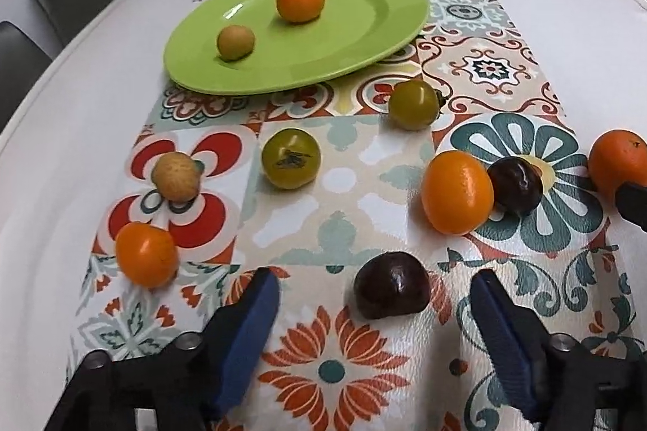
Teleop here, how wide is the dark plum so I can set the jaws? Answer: 1.1 in
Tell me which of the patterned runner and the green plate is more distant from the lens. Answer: the green plate
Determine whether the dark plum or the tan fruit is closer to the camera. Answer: the dark plum
